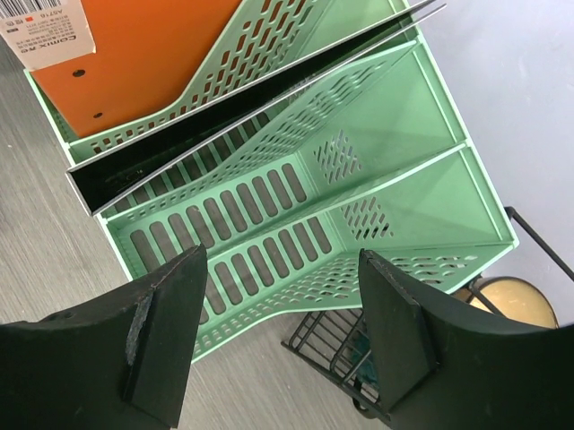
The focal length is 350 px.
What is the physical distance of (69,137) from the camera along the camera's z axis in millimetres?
346

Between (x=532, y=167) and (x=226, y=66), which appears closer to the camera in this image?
(x=226, y=66)

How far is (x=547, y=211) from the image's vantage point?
43.1 cm

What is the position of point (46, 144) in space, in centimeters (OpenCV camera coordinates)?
(-27.9, -8.1, 40.1)

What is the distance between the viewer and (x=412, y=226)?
1.122 feet

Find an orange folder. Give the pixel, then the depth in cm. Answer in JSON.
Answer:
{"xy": [152, 54], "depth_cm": 25.5}

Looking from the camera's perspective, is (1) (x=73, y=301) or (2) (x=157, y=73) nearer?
(2) (x=157, y=73)

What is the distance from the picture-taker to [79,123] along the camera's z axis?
12.33 inches

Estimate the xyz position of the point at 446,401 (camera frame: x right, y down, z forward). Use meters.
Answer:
(0.031, 0.037, 0.069)

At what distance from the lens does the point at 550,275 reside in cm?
46.5

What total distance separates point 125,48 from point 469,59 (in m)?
0.40

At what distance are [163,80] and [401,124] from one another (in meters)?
0.21

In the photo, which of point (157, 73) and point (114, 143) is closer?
point (157, 73)

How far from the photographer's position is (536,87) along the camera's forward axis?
1.247 ft

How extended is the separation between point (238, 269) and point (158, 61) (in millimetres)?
265

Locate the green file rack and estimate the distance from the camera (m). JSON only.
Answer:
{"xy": [296, 206], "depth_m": 0.487}

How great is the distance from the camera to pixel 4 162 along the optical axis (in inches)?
15.19

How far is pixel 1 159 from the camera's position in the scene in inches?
15.15

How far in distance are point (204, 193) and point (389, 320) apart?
376 mm
